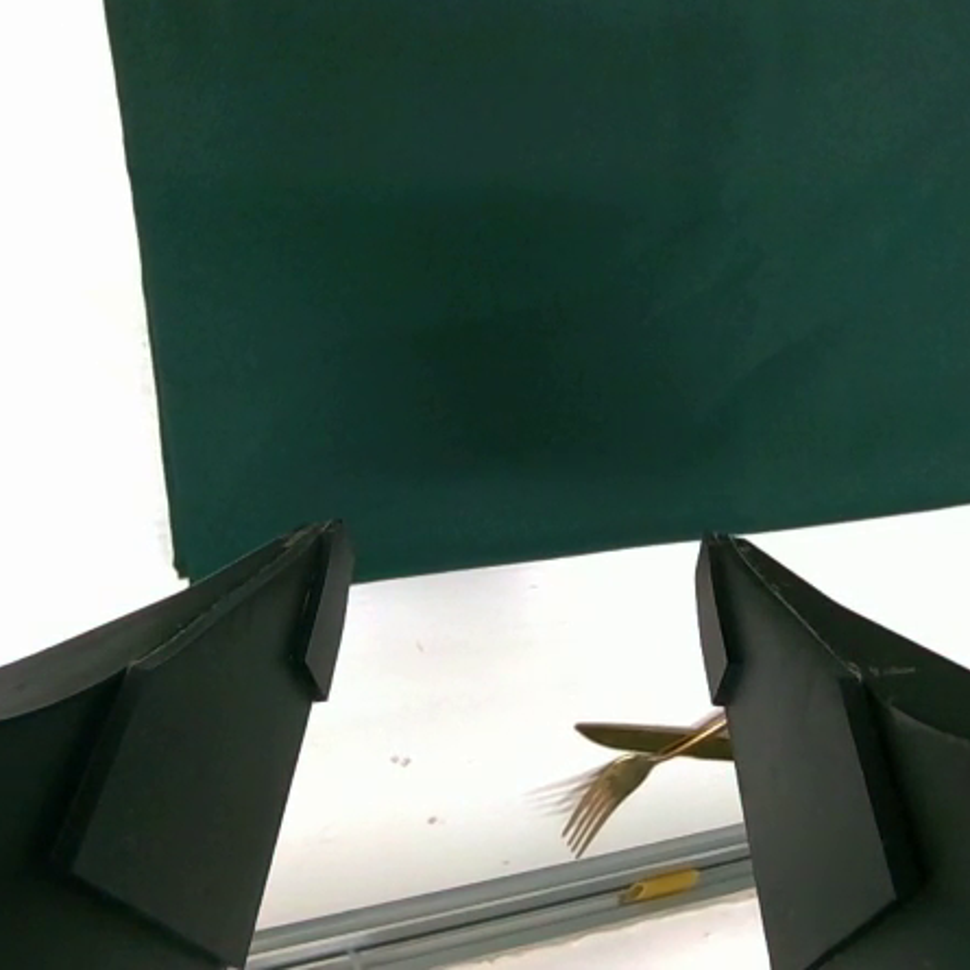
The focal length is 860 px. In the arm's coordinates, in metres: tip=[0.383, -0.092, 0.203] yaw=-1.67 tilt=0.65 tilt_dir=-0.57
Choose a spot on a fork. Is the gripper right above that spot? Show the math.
Fork: at (602, 790)
Going straight down, the gripper lands at: (375, 356)
Gap right in the picture ≈ 0.104 m
Gap up in the picture ≈ -0.233 m
Picture right, in the arm's axes = (cos(yaw), sin(yaw)) = (cos(-1.67), sin(-1.67)) = (-0.099, -0.995)
Picture up, in the arm's axes = (-sin(yaw), cos(yaw)) = (0.995, -0.099)
Move = gap right × picture right + gap up × picture up = 0.104 × (-0.099, -0.995) + (-0.233) × (0.995, -0.099) = (-0.242, -0.080) m
Target = tip + move = (0.383, -0.092) + (-0.242, -0.080) = (0.141, -0.172) m
Length of the move = √((-0.242)² + (-0.080)²) = 0.255 m
Lined up (within 0.02 m)? 0.255 ≥ 0.02, so no
